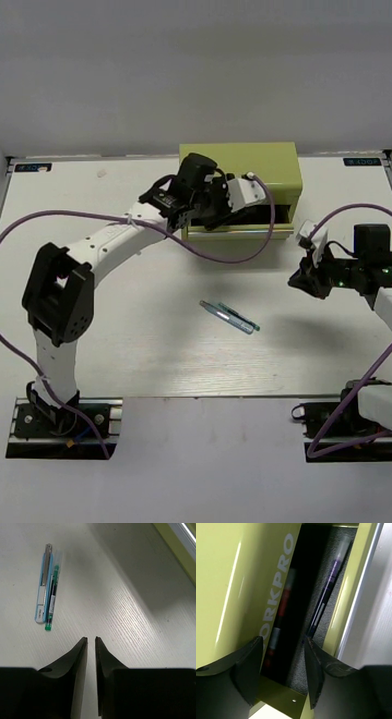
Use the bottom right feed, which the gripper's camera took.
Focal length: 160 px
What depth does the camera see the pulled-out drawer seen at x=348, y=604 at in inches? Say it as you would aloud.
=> six inches
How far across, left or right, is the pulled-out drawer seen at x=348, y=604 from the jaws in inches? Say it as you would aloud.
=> two inches right
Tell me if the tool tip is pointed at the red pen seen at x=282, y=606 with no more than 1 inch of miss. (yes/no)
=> no
